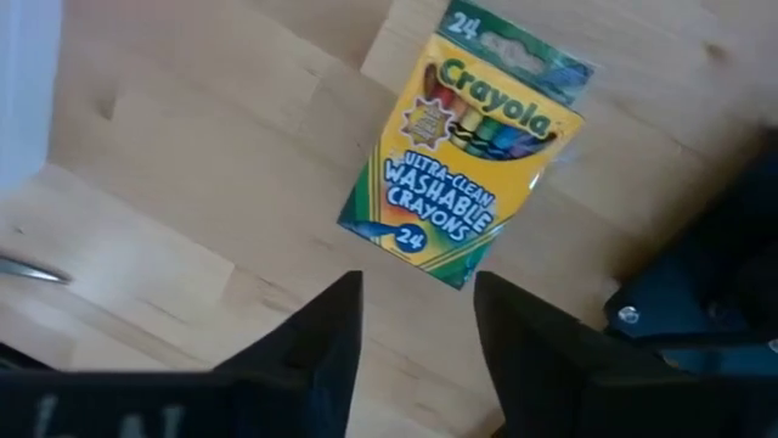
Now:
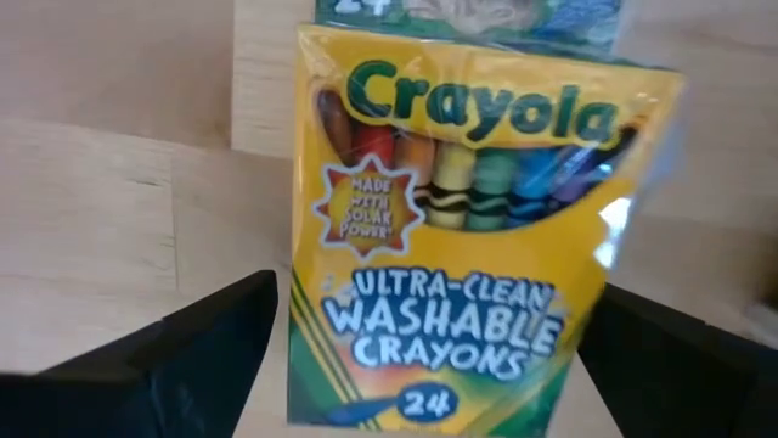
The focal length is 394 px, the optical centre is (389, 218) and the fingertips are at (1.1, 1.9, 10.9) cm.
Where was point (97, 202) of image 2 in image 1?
[278, 71]
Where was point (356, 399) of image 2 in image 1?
[377, 221]
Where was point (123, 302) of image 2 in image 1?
[264, 131]
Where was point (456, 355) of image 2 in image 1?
[435, 215]
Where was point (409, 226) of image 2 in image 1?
[441, 138]
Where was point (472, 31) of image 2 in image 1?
[509, 65]
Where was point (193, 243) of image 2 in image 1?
[318, 115]
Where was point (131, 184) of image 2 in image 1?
[301, 69]
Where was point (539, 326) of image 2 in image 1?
[480, 215]
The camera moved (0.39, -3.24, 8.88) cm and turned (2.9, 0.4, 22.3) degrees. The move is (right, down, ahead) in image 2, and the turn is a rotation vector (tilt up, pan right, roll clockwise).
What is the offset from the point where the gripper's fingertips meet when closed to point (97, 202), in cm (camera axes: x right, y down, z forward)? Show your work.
Match in image 1: (278, 71)
Lens distortion: small
Without the rotation = (278, 71) rotated by (-2.9, -0.4, -22.3) degrees = (234, 145)
Parallax in x = 234 - 97 = 137 px
Pixels from centre = 234 - 389 = -155 px
Depth = (focal length × move right - pixels from centre × move ahead) / parallax = (394 × 0.39 - (-155) × 8.88) / 137 = (153.66 - (-1376.4)) / 137 = 1530.06 / 137 = 11.2 cm
Right of the camera = (x - centre x) × depth / focal length = (97 - 389) × 11.2 / 394 = -8.3 cm
Down from the camera = (y - centre y) × depth / focal length = (202 - 218) × 11.2 / 394 = -0.5 cm
Offset = (right, down, depth) - fingertips = (-8.3, -0.5, 11.2) - (1.1, 1.9, 10.9) = (-9.4, -2.4, 0.3) cm
Between the fingers? no
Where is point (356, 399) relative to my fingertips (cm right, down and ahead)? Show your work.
Match in image 1: (377, 221)
Lens distortion: small
Without the rotation = (377, 221) rotated by (-2.9, -0.4, -22.3) degrees = (380, 245)
Parallax in y = 245 - 399 = -154 px
Pixels from centre = 245 - 218 = 27 px
Depth = (focal length × move down - pixels from centre × move ahead) / parallax = (394 × (-3.24) - 27 × 8.88) / (-154) = (-1276.56 - 239.76) / (-154) = -1516.32 / (-154) = 9.8 cm
Right of the camera = (x - centre x) × depth / focal length = (356 - 389) × 9.8 / 394 = -0.8 cm
Down from the camera = (y - centre y) × depth / focal length = (399 - 218) × 9.8 / 394 = 4.5 cm
Offset = (right, down, depth) - fingertips = (-0.8, 4.5, 9.8) - (1.1, 1.9, 10.9) = (-1.9, 2.6, -1.1) cm
Between the fingers? no
